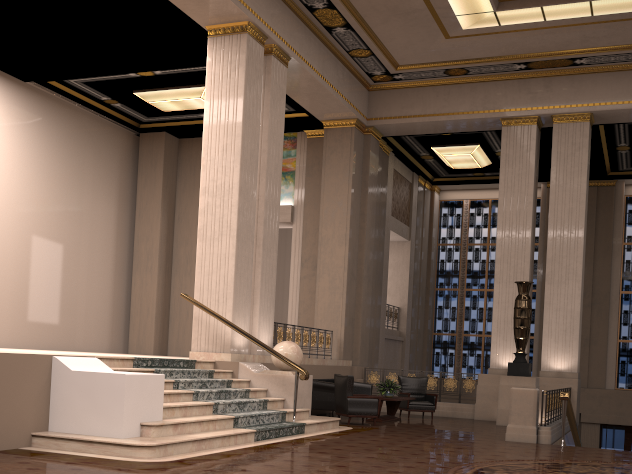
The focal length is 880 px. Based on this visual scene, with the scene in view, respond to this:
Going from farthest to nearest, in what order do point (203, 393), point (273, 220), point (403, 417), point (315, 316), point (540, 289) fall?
point (540, 289)
point (315, 316)
point (403, 417)
point (273, 220)
point (203, 393)

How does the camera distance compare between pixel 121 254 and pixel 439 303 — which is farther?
pixel 439 303

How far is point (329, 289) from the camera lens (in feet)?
63.7

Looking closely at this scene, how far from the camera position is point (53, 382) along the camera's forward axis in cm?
908

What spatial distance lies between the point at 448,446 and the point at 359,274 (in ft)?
27.9

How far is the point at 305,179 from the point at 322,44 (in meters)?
4.05

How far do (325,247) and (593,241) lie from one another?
9052 millimetres

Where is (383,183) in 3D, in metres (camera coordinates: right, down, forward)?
(1.62, -1.27, 21.95)

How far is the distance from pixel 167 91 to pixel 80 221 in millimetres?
3571

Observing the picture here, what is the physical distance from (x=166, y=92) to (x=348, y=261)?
526 centimetres

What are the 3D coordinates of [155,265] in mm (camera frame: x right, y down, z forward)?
(-3844, 668, 20984)

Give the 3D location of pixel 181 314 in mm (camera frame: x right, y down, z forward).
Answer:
(-3286, 1880, 21355)

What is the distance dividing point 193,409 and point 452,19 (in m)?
9.46

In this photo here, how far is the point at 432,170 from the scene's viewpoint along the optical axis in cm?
2533

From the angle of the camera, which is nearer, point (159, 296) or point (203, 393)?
point (203, 393)

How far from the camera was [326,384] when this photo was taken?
15.9 meters

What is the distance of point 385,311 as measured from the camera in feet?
73.1

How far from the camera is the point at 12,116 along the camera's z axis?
17462 millimetres

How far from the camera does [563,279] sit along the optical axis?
18512mm

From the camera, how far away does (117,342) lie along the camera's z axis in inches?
821

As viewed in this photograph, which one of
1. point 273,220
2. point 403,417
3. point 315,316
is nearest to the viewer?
point 273,220

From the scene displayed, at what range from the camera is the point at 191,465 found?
8076 mm
